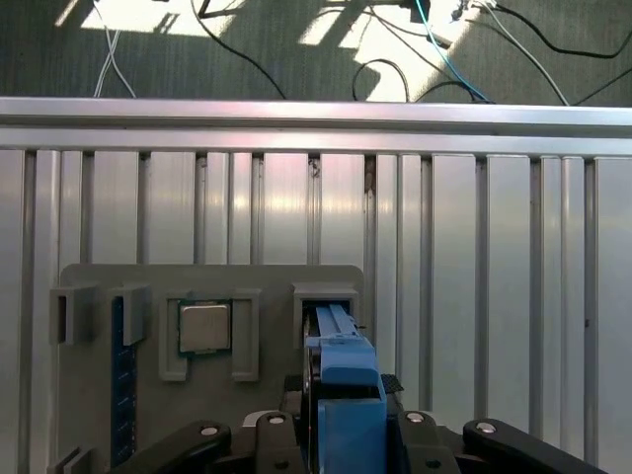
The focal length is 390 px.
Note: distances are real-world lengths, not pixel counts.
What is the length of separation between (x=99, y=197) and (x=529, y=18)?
52.74 inches

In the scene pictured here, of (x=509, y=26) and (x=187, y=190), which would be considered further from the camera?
(x=509, y=26)

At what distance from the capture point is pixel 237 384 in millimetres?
262

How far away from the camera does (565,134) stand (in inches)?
11.11

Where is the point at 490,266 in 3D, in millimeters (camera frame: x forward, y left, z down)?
(280, -127, 18)

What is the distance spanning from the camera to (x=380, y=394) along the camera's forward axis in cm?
12.3

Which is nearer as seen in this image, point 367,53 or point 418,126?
point 418,126

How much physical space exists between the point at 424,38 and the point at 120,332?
46.94 inches

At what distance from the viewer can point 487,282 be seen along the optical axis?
28.1 centimetres

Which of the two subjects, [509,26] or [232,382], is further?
[509,26]

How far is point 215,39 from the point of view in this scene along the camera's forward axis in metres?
1.12

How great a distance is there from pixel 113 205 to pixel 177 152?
59 millimetres

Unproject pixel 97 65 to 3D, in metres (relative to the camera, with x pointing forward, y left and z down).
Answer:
(1.115, 0.622, -0.506)

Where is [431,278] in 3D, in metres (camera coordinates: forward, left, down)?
(0.280, -0.084, 0.027)

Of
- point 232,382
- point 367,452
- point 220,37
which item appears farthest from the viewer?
point 220,37

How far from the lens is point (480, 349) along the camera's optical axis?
0.28 m

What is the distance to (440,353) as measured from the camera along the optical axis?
0.28 m

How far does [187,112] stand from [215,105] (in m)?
0.02

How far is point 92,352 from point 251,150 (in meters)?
0.17

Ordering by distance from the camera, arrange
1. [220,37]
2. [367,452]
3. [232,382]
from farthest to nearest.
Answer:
[220,37]
[232,382]
[367,452]

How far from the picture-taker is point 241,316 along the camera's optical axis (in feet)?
0.84

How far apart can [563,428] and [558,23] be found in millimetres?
1298

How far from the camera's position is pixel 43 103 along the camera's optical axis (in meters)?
0.27
